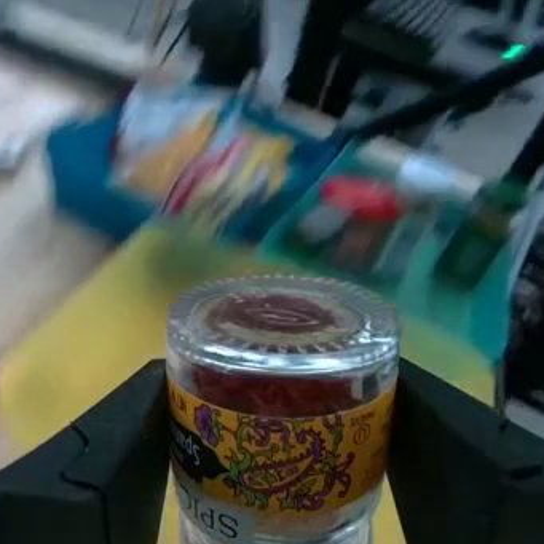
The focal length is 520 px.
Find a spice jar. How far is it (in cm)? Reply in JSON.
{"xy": [283, 426], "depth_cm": 7.6}
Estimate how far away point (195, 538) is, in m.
0.09
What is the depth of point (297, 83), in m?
1.05
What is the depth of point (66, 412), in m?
0.27
